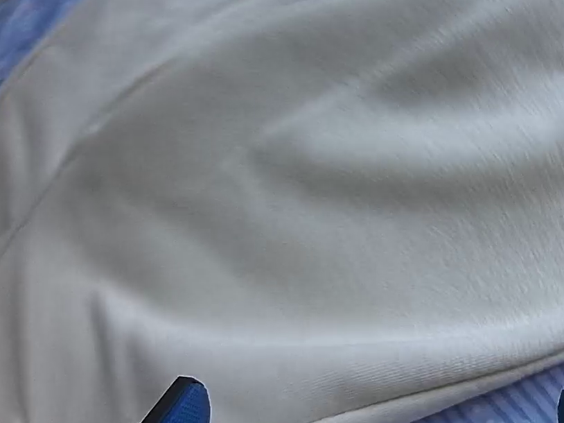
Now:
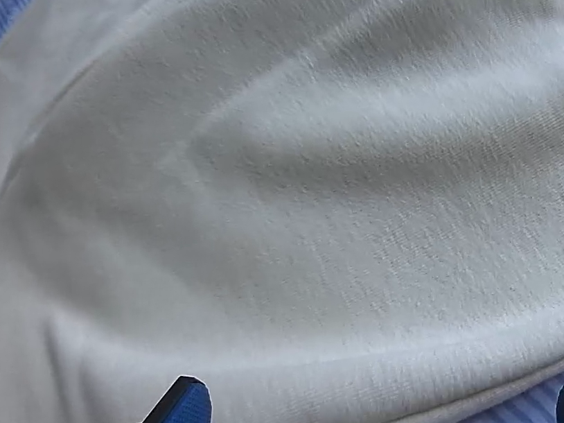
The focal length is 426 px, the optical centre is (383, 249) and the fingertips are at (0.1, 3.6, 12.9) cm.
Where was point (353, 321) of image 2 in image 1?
[381, 314]
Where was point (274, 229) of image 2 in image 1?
[317, 232]
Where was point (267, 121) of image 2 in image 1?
[318, 139]
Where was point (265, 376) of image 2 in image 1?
[303, 352]
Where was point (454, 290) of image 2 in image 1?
[466, 295]
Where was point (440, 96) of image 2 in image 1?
[467, 133]
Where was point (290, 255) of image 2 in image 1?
[330, 255]
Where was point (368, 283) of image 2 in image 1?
[395, 284]
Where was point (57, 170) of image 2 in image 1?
[120, 161]
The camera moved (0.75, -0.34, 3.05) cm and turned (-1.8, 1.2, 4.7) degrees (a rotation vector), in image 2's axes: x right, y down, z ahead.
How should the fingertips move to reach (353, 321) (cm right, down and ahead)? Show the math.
In image 1: (381, 314)
Lens distortion: small
With the camera's turn undone = (381, 314) rotated by (1.8, -1.2, -4.7) degrees = (377, 301)
Shift in x = 377 - 353 = 24 px
Pixels from centre = 377 - 383 = -6 px
Depth = (focal length × move right - pixels from centre × move ahead) / shift = (426 × 0.75 - (-6) × 3.05) / 24 = (319.5 - (-18.3)) / 24 = 337.8 / 24 = 14.1 cm
Right of the camera = (x - centre x) × depth / focal length = (353 - 383) × 14.1 / 426 = -1.0 cm
Down from the camera = (y - centre y) × depth / focal length = (321 - 249) × 14.1 / 426 = 2.4 cm
Offset = (right, down, depth) - fingertips = (-1.0, 2.4, 14.1) - (0.1, 3.6, 12.9) = (-1.1, -1.2, 1.2) cm
Between the fingers? maybe
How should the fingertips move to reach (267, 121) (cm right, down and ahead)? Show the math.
In image 1: (318, 139)
Lens distortion: too large to triangulate
Estimated depth ≈ 15.3 cm
Right of the camera ≈ -4.4 cm
Down from the camera ≈ -4.9 cm
Offset = (right, down, depth) - fingertips = (-4.4, -4.9, 15.3) - (0.1, 3.6, 12.9) = (-4.5, -8.5, 2.4) cm
Between the fingers? no
